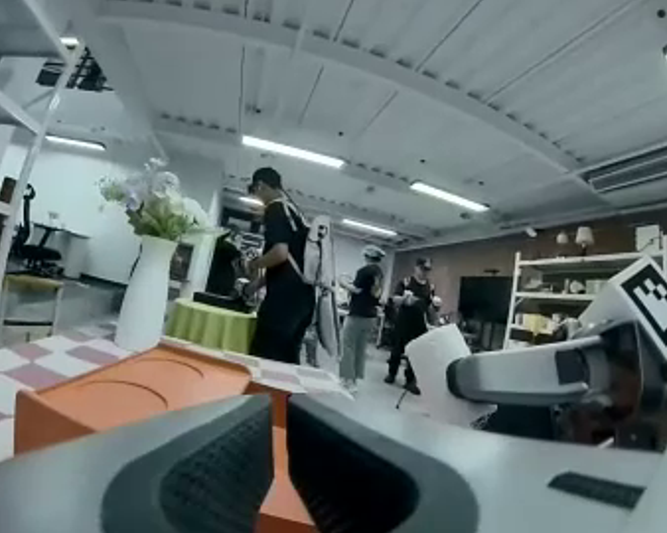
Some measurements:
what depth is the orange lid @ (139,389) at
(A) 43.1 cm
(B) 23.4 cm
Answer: (B) 23.4 cm
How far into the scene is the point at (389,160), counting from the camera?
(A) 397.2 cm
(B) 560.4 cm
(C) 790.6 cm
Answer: (A) 397.2 cm
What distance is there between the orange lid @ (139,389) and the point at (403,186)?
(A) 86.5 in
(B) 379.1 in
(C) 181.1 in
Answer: (C) 181.1 in
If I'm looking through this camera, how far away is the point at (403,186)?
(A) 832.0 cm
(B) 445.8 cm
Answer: (B) 445.8 cm
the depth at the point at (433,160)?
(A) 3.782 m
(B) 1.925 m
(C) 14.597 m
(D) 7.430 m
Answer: (A) 3.782 m
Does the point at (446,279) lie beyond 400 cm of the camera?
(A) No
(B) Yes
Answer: (B) Yes
